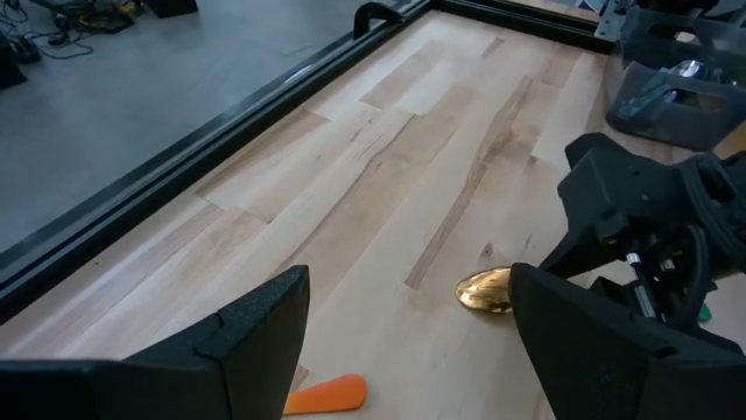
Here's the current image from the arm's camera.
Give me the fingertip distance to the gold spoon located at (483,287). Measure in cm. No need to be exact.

I'd put it at 20 cm.

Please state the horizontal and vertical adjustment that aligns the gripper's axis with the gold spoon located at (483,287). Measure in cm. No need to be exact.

Go 7 cm to the right and 10 cm down.

